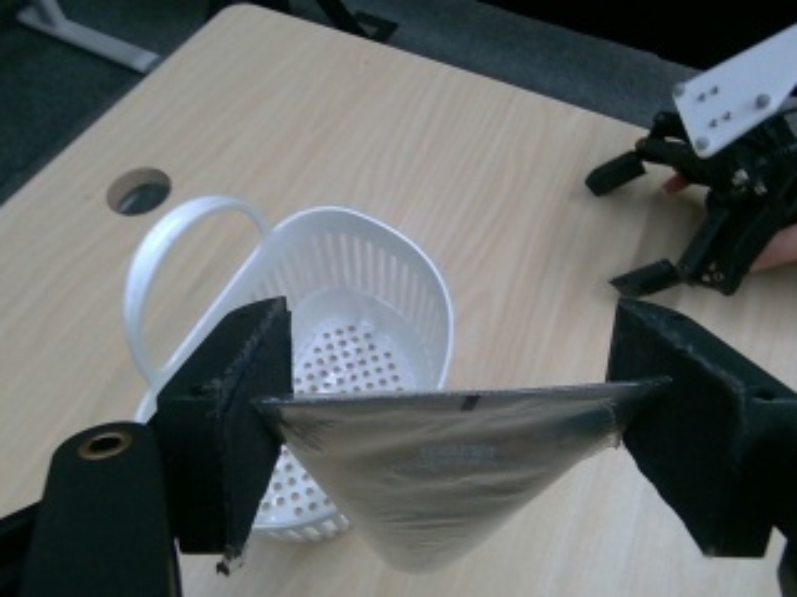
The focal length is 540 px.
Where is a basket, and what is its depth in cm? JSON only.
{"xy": [357, 279], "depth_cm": 33.1}
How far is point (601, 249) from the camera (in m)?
0.401
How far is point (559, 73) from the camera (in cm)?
147.8
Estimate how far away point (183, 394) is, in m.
0.069
